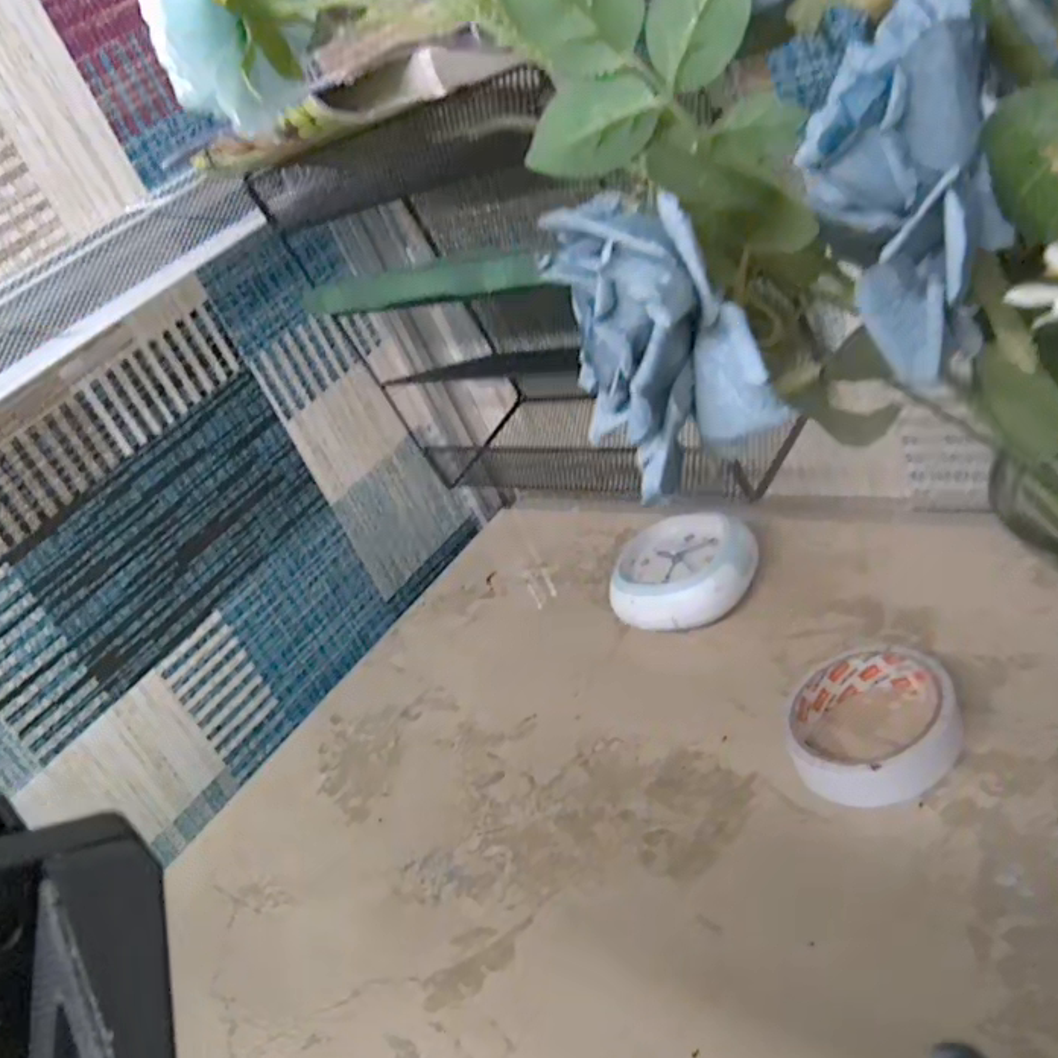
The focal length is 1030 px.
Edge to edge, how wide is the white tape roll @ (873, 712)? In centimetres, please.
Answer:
Around 9 centimetres
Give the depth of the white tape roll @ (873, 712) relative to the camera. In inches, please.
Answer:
Around 23 inches
